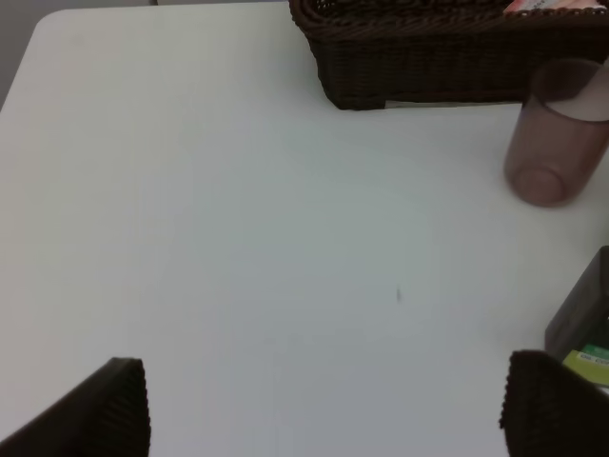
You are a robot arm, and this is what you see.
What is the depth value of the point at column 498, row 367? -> Around 16.0 inches.
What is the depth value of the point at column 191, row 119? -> Around 22.8 inches.
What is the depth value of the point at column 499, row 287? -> Around 17.6 inches.
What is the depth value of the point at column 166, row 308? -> Around 17.4 inches.
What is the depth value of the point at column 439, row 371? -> Around 16.0 inches.
